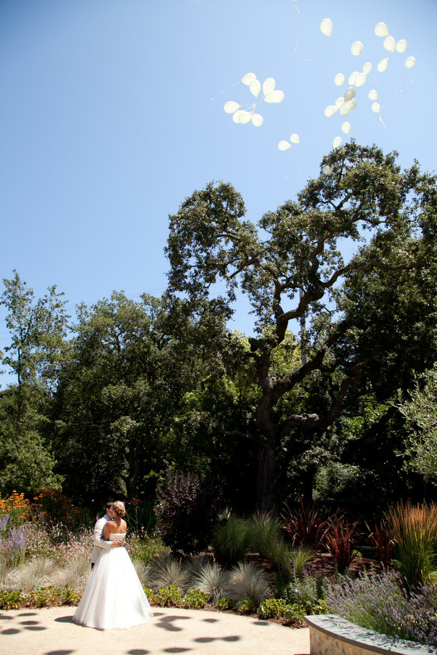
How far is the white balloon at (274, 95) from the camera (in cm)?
490.2
